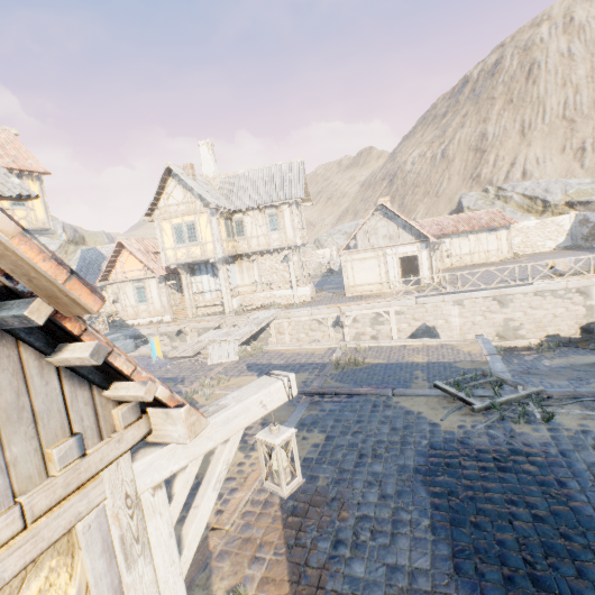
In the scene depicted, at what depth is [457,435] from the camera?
7086 mm

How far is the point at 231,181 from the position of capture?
26.0m

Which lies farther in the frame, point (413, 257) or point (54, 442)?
point (413, 257)

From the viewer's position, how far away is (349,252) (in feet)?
80.7

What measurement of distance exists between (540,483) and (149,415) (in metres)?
5.98

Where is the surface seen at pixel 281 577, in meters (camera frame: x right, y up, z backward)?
(-0.21, -3.46, -4.57)

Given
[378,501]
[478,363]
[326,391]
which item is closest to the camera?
[378,501]

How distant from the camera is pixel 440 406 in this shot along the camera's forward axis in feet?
27.0

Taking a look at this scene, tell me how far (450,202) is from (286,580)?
6834 cm

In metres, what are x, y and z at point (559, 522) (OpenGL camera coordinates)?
(3.36, -2.88, -4.88)

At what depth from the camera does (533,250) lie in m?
34.0

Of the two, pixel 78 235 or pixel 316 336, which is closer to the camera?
pixel 316 336

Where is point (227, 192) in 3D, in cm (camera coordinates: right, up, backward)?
(-509, 761, -2546)

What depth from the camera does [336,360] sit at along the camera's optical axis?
11845 millimetres

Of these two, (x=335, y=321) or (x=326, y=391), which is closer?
(x=326, y=391)

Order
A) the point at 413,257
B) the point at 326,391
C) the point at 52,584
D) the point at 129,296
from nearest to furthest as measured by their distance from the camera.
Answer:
the point at 52,584, the point at 326,391, the point at 129,296, the point at 413,257

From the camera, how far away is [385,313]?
21.2m

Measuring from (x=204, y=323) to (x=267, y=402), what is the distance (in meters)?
20.9

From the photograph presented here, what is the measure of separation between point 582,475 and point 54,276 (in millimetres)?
7263

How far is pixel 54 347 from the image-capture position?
1.69 meters

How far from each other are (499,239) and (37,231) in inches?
1332

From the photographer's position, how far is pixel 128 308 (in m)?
26.0

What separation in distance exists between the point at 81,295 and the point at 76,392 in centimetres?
69
